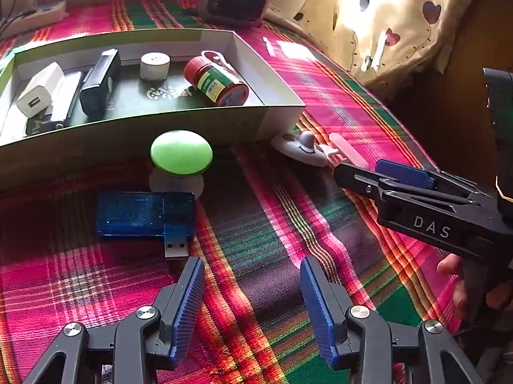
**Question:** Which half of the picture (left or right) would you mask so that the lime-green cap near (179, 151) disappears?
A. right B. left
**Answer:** B. left

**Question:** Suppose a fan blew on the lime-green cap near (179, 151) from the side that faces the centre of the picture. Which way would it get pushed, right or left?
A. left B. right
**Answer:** A. left

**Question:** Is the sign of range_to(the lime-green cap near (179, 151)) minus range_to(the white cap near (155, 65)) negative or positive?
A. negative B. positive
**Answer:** A. negative

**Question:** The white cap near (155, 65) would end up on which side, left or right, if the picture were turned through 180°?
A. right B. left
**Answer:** A. right

